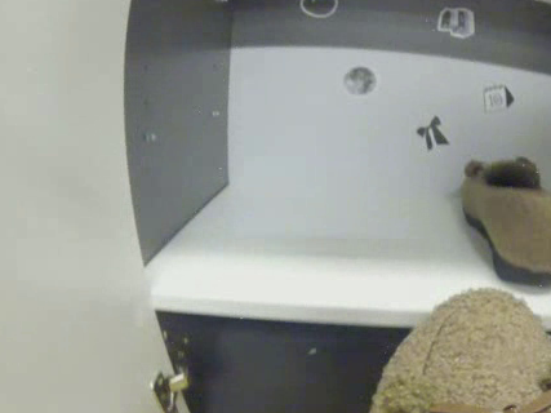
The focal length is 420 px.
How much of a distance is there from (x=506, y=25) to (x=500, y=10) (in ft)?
0.068

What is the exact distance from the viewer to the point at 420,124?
1.458 feet

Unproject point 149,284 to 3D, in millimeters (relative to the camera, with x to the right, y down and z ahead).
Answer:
(-99, 64, 303)

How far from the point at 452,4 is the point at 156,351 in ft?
1.598

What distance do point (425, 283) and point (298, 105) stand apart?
0.278m

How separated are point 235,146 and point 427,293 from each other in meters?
0.315

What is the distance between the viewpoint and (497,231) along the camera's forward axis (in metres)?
0.293

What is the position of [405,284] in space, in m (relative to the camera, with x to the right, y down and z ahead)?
(0.094, 0.063, 0.281)

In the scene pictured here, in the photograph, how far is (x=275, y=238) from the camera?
36.9cm

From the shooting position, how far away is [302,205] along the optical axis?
44.8 centimetres

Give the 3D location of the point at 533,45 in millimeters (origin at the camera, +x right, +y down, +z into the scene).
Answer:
(277, -228, 376)

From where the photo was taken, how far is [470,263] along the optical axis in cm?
31.0

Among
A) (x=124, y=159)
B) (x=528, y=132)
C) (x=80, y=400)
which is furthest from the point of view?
(x=528, y=132)

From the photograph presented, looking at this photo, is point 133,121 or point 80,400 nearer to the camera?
point 80,400

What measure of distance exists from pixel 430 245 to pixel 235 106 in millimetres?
286

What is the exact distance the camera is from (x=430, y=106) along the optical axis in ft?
1.419

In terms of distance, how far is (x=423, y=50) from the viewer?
0.406 metres

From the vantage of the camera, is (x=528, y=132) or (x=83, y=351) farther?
(x=528, y=132)

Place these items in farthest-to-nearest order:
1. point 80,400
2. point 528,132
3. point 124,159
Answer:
point 528,132
point 124,159
point 80,400

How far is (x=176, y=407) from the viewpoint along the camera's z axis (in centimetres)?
33.4

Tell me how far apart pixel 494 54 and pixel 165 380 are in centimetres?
50.3

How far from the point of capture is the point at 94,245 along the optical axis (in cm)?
24.5

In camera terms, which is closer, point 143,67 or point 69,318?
point 69,318
